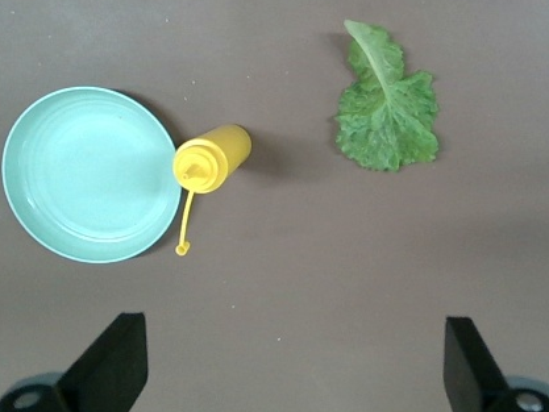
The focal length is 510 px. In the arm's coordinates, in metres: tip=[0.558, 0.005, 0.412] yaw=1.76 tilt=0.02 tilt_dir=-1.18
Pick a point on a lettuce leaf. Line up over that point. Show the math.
Lettuce leaf: at (386, 104)
Going straight down, the gripper lands at: (328, 152)
Offset right in the picture ~ 0.063 m
Offset up in the picture ~ 0.054 m
Picture right, in the arm's axes = (cos(yaw), sin(yaw)) = (cos(1.76), sin(1.76)) = (-0.188, 0.982)
Picture up, in the arm's axes = (-sin(yaw), cos(yaw)) = (-0.982, -0.188)
Move = offset right * picture right + offset up * picture up = 0.063 * (-0.188, 0.982) + 0.054 * (-0.982, -0.188) = (-0.065, 0.052) m
Goal = tip + move = (0.558, 0.005) + (-0.065, 0.052) = (0.493, 0.057) m
Distance to move = sqrt((-0.065)**2 + 0.052**2) = 0.083 m
Lined up before the move (within 0.02 m)? 0.083 >= 0.02, so no
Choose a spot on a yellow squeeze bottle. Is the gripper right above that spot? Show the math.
Yellow squeeze bottle: at (211, 157)
Going straight down, the gripper lands at: (328, 152)
Offset right in the picture ~ -0.093 m
Offset up in the picture ~ 0.018 m
Picture right, in the arm's axes = (cos(yaw), sin(yaw)) = (cos(1.76), sin(1.76)) = (-0.188, 0.982)
Picture up, in the arm's axes = (-sin(yaw), cos(yaw)) = (-0.982, -0.188)
Move = offset right * picture right + offset up * picture up = -0.093 * (-0.188, 0.982) + 0.018 * (-0.982, -0.188) = (0.000, -0.095) m
Goal = tip + move = (0.558, 0.005) + (0.000, -0.095) = (0.558, -0.090) m
Distance to move = sqrt(0.000**2 + (-0.095)**2) = 0.095 m
Lined up (within 0.02 m)? 0.095 >= 0.02, so no
